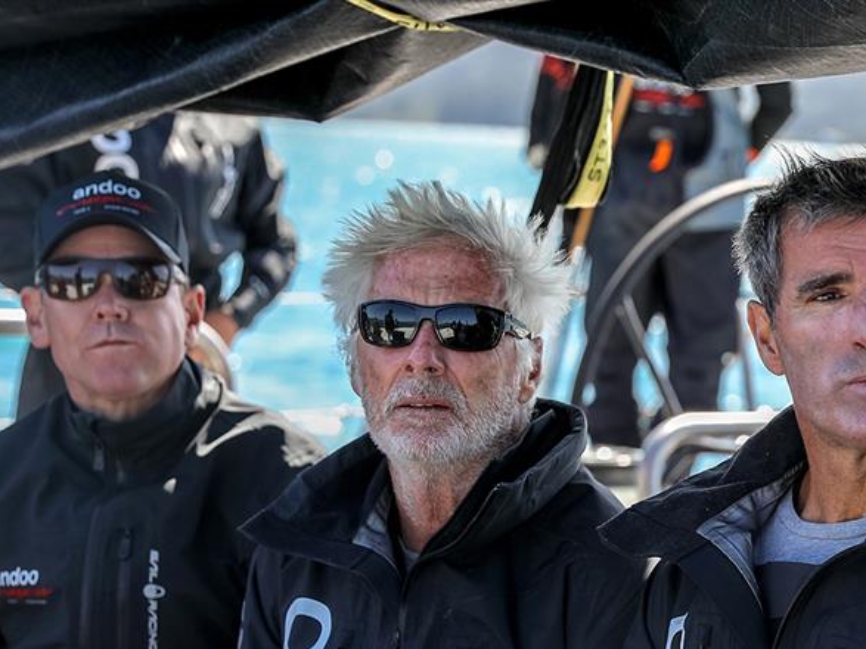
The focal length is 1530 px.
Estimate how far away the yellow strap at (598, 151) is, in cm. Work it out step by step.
Opposite edges: (614, 73), (571, 209)
Real span ~ 23.3 cm
Span in pixels = sqrt((614 - 571)**2 + (209 - 73)**2) = 143 px
Distance = focal length * real span / span in pixels = 1530 * 23.3 / 143 = 249.3 cm
